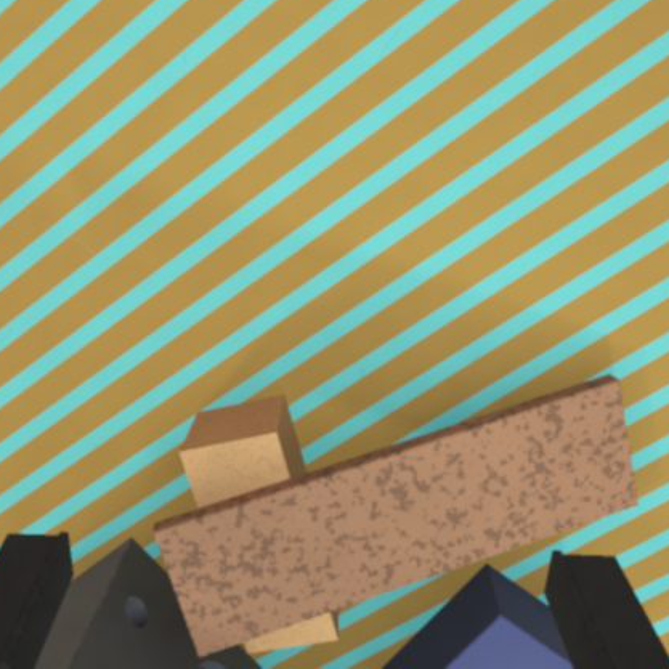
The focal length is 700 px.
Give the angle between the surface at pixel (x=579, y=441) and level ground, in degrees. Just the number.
14
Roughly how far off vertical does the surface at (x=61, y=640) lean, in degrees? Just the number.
0
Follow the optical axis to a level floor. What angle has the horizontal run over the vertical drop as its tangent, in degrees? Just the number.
21
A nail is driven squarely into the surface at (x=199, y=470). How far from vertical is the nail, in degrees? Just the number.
0
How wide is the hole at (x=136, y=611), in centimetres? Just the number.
1
